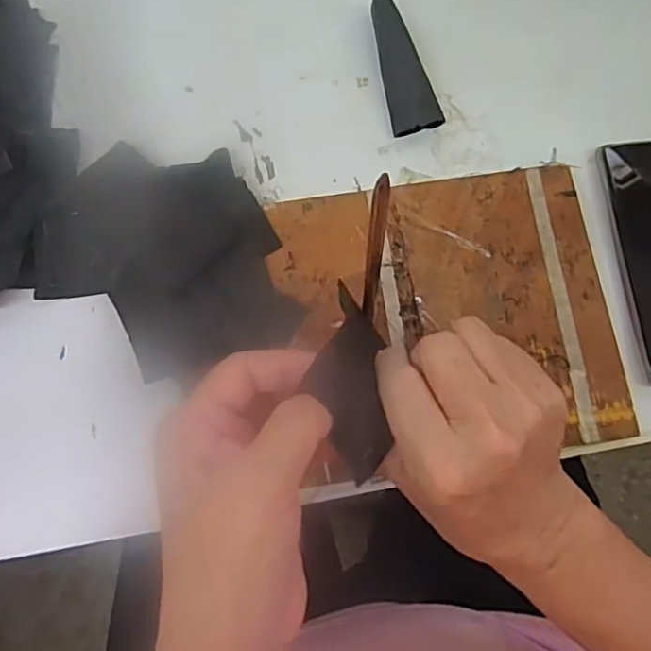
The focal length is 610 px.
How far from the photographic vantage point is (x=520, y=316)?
0.391m

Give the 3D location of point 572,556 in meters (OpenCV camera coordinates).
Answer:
(0.105, 0.095, 0.277)

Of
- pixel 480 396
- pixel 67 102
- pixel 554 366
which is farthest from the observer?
pixel 67 102

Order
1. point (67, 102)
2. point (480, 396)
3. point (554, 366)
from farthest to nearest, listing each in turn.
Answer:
point (67, 102)
point (554, 366)
point (480, 396)

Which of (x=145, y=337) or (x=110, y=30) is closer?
(x=145, y=337)

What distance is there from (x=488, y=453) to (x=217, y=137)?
0.290m

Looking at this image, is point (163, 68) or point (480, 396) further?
point (163, 68)

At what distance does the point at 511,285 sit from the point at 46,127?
333mm

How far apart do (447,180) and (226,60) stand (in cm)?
18.8

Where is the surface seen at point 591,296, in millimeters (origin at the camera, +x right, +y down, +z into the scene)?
(170, -21, 391)

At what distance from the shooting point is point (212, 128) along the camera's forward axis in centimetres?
42.1

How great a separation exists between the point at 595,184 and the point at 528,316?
4.33 inches

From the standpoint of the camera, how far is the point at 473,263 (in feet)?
1.300

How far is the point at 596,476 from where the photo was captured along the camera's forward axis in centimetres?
112.8

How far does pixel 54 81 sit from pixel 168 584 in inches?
14.24

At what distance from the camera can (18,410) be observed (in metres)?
0.403

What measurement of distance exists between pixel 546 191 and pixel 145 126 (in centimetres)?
28.2

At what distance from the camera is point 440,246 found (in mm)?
397

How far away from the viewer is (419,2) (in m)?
0.432

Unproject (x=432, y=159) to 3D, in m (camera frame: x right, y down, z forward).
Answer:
(0.075, -0.118, 0.417)

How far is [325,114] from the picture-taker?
1.401 ft

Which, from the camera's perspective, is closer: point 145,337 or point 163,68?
point 145,337

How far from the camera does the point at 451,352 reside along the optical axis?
0.246 metres
